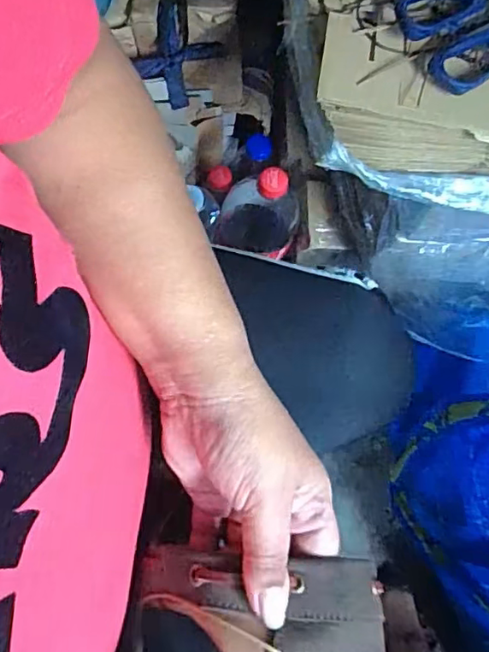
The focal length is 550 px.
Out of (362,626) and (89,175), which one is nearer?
(89,175)

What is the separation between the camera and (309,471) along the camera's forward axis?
301mm

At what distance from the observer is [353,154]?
0.417 meters

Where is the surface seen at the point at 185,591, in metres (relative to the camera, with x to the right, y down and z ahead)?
(-0.031, 0.128, 0.306)

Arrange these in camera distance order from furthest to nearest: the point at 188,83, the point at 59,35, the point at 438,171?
1. the point at 188,83
2. the point at 438,171
3. the point at 59,35

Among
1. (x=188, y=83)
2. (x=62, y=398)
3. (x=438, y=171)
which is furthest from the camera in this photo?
(x=188, y=83)

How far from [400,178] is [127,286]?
0.258m

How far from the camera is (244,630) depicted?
291 mm

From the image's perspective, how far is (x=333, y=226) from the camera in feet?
2.129

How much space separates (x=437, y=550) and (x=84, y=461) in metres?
0.541

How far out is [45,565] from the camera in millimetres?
218

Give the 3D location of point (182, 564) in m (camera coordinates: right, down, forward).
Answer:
(-0.034, 0.117, 0.310)

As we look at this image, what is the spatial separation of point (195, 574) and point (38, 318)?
0.586 feet

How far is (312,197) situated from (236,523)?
1.377ft

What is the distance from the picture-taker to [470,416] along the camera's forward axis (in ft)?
1.755

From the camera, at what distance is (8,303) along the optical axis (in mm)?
169

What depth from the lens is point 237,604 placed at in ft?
0.972

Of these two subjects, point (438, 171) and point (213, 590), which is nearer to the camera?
point (213, 590)

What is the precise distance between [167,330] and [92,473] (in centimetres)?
7.3

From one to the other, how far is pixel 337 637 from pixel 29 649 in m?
0.148

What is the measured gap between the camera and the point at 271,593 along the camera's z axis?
0.949ft

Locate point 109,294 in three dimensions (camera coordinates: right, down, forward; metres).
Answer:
(-0.071, -0.018, 0.285)

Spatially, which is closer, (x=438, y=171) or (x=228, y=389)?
(x=228, y=389)
